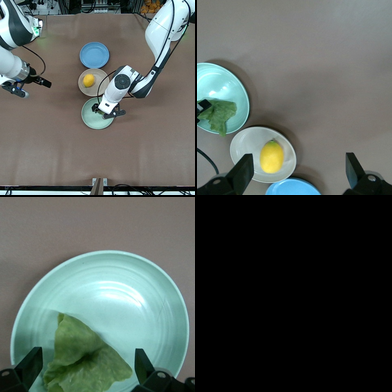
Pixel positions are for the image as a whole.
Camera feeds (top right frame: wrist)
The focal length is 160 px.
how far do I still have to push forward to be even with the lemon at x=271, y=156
Approx. 21.9 centimetres.
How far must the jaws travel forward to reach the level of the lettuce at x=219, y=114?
The lettuce at x=219, y=114 is 23.3 centimetres ahead.
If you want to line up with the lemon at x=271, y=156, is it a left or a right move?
Confirmed: left.
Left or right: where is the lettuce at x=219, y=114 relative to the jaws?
Confirmed: left.
